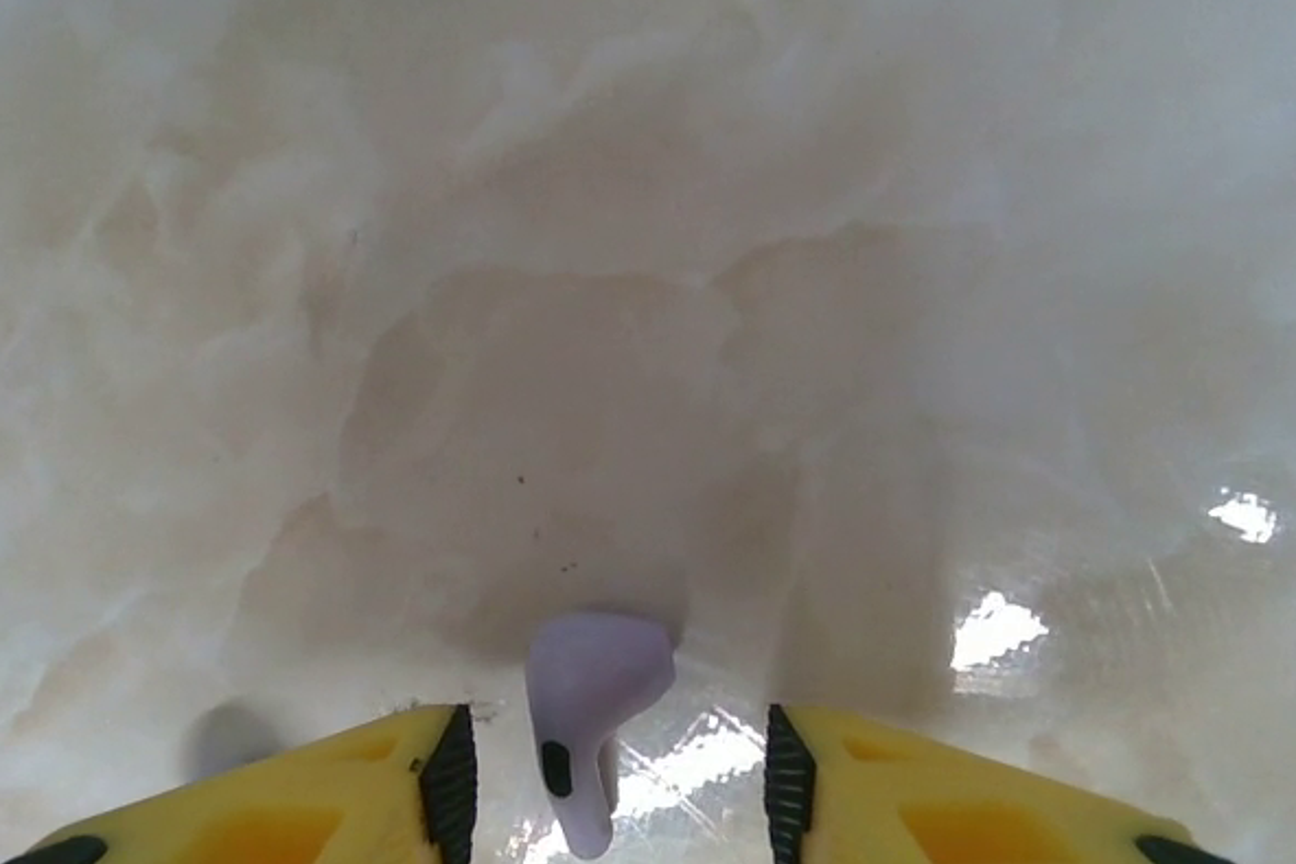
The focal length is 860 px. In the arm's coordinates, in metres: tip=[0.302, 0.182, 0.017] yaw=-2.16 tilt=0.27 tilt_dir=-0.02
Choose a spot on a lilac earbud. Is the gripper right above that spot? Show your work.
Lilac earbud: at (600, 670)
Going straight down, the gripper lands at: (627, 731)
Error right in the image ≈ -0.003 m
Error up in the image ≈ 0.006 m
Image right, in the arm's axes = (cos(yaw), sin(yaw)) = (cos(-2.16), sin(-2.16)) = (-0.556, -0.831)
Image up, in the arm's axes = (-sin(yaw), cos(yaw)) = (0.831, -0.556)
Move = error right × image right + error up × image up = -0.003 × (-0.556, -0.831) + 0.006 × (0.831, -0.556) = (0.007, -0.001) m
Target = tip + move = (0.302, 0.182) + (0.007, -0.001) = (0.309, 0.181) m
Distance to move = √(0.007² + (-0.001)²) = 0.007 m
Lined up (within 0.02 m)? 0.007 < 0.02, so yes
